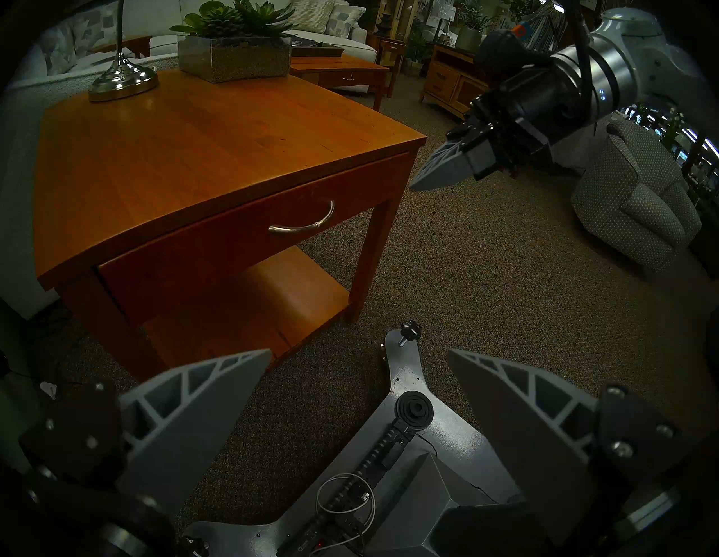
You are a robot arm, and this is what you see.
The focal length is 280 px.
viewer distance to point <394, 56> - 284 cm
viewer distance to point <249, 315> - 73 cm
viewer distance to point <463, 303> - 108 cm
